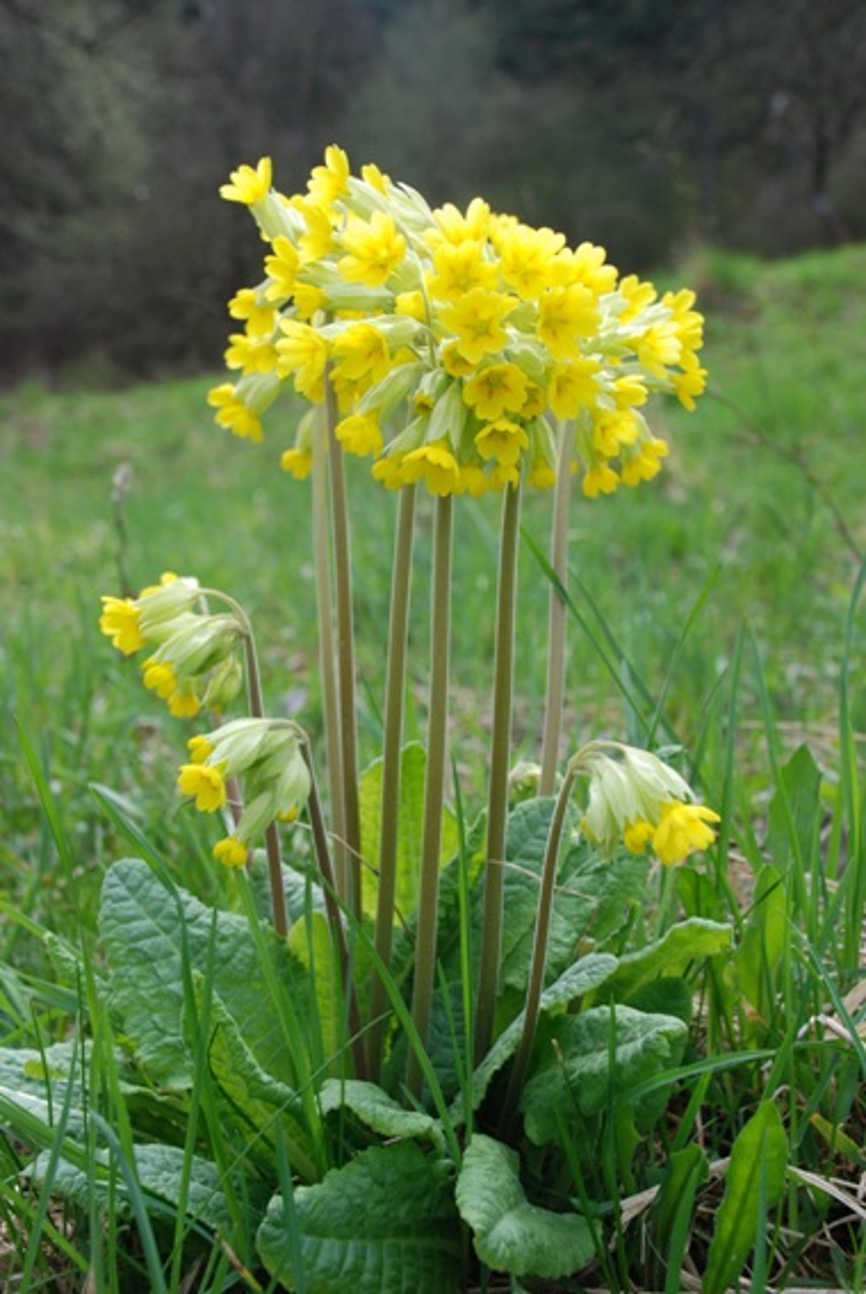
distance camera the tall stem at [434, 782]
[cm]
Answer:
47.5
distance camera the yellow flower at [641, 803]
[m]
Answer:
0.458
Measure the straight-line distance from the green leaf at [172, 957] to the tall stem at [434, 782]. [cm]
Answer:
9.6
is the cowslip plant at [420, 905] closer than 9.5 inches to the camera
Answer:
No
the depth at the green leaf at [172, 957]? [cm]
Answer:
52.0
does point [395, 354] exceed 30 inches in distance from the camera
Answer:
No
